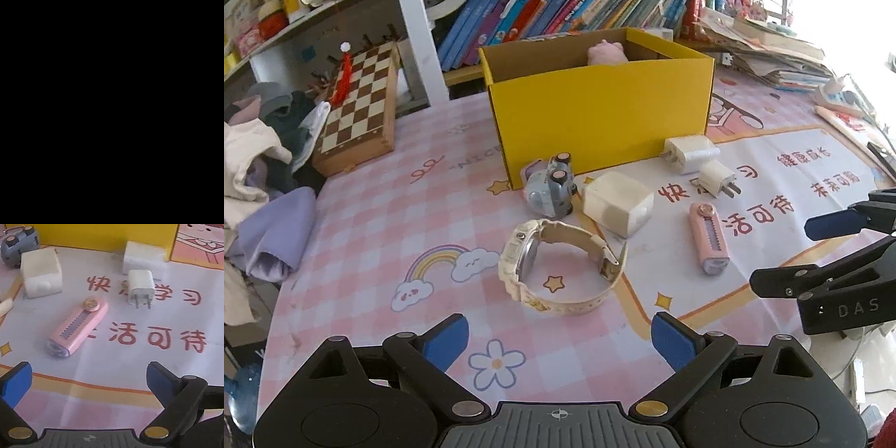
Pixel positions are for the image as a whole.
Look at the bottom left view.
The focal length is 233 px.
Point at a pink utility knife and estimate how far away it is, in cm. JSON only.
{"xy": [78, 326], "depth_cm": 21.5}
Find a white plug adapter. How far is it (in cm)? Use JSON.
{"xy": [140, 287], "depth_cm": 23.3}
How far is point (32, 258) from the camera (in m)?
0.26
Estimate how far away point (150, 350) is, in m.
0.21
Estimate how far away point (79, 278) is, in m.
0.28
